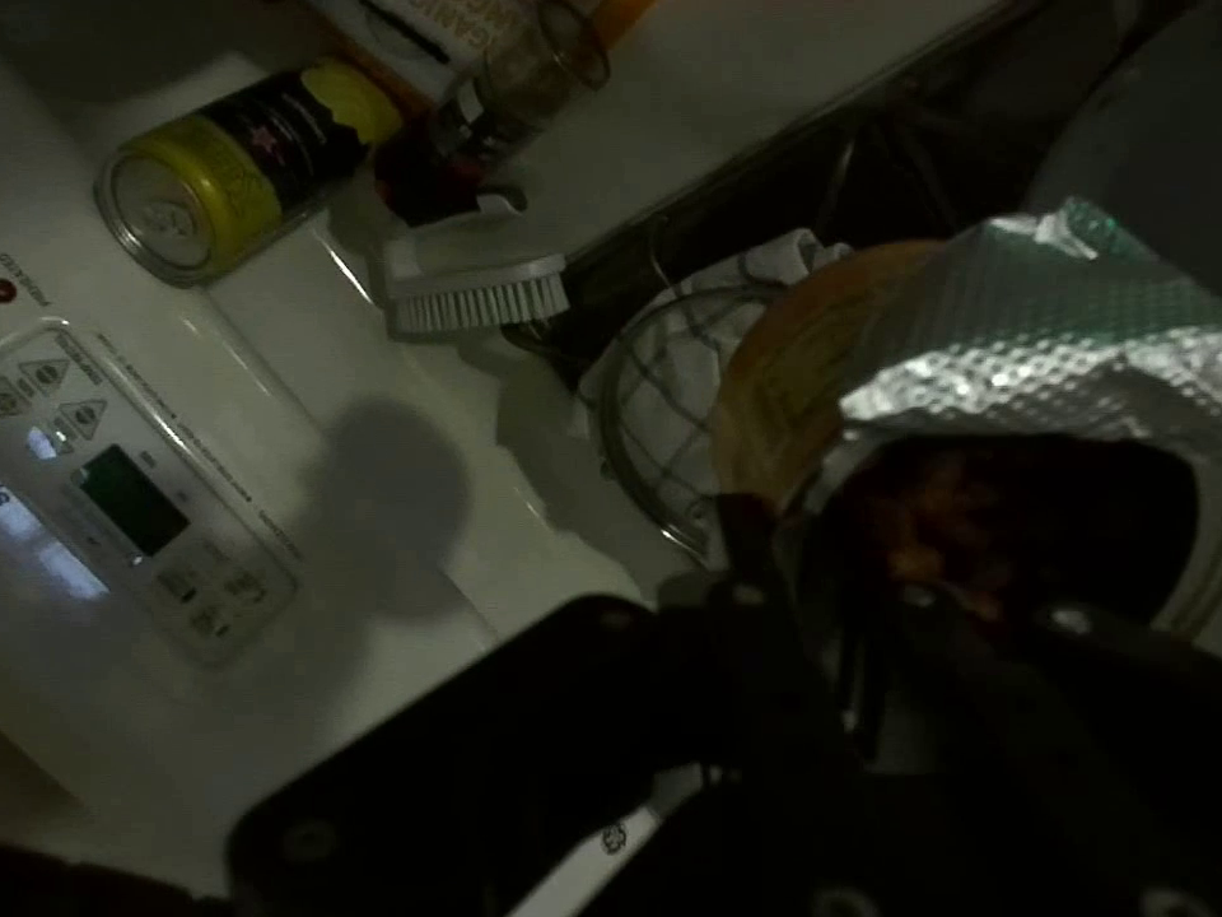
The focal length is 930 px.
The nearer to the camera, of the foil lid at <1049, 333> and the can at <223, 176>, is the foil lid.
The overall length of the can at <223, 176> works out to 14 cm.
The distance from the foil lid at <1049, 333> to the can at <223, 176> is 33 cm.
